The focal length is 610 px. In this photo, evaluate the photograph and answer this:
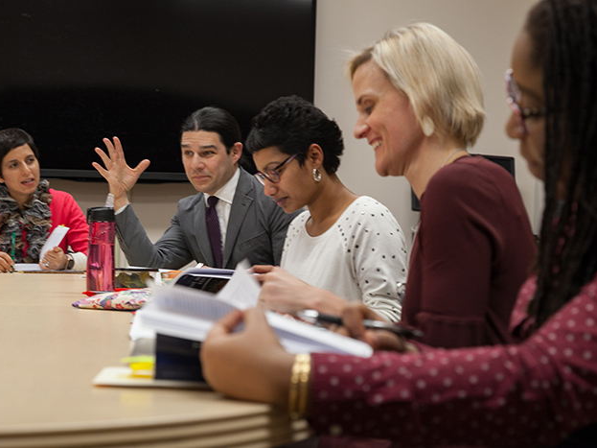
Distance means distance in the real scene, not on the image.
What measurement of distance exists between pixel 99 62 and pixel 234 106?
86cm

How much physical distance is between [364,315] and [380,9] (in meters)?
3.74

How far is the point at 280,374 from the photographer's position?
0.62 meters

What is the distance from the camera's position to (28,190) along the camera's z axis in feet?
9.93

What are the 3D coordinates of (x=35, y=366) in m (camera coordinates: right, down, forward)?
(-0.35, 0.19, 0.82)

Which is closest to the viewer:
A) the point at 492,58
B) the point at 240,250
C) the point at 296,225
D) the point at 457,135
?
the point at 457,135

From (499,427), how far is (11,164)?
293 centimetres

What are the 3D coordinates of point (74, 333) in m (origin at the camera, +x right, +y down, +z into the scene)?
(-0.40, 0.19, 1.08)

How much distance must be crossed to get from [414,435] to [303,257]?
1201 millimetres

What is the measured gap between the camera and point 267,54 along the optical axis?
13.0ft

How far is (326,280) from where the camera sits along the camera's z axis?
168 centimetres

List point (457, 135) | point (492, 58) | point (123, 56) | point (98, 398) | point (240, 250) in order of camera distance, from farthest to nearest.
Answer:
point (492, 58) → point (123, 56) → point (240, 250) → point (457, 135) → point (98, 398)

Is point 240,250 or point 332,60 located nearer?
point 240,250

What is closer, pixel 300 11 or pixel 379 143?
pixel 379 143

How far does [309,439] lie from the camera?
48.7 inches

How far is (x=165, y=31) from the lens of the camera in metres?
3.77

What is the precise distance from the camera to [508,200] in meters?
1.00

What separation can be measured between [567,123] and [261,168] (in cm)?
129

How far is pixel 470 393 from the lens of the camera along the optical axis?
0.62 meters

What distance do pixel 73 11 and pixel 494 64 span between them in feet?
9.47

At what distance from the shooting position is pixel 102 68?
12.1 feet

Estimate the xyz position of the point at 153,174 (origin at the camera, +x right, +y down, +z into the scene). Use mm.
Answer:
(-899, -310, 3776)

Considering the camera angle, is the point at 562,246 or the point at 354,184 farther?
the point at 354,184
